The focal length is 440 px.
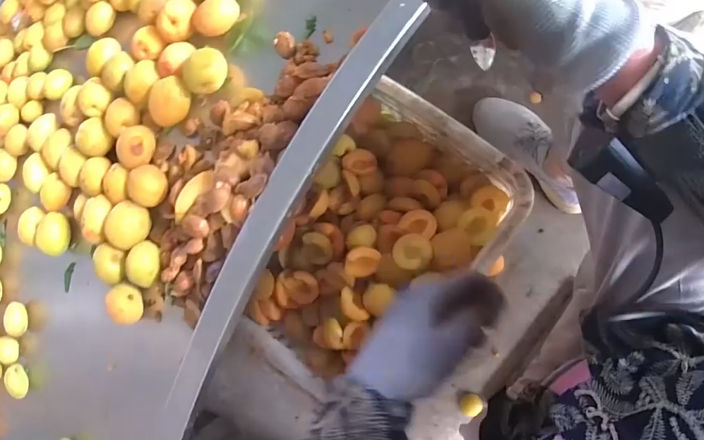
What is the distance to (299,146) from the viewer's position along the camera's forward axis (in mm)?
317

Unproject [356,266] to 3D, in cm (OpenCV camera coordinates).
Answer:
(0.6, 5.2, 49.1)

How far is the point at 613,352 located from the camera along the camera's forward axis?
29.7 centimetres

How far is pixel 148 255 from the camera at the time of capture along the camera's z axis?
37.4 cm

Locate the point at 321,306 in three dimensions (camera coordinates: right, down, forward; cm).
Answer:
(-4.0, 10.9, 54.8)

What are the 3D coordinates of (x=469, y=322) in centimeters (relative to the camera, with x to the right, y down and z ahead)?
(8.3, 7.3, 29.3)

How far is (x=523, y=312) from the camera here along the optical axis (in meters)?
0.685

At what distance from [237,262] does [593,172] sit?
25.2 cm

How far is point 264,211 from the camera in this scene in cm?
31.9

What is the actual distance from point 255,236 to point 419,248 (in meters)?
0.209

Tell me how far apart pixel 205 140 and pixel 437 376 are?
28.4 cm

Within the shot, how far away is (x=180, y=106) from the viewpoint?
0.382 metres

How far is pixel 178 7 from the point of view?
36.9cm

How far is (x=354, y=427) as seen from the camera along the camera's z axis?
256 mm

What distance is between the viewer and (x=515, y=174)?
443mm
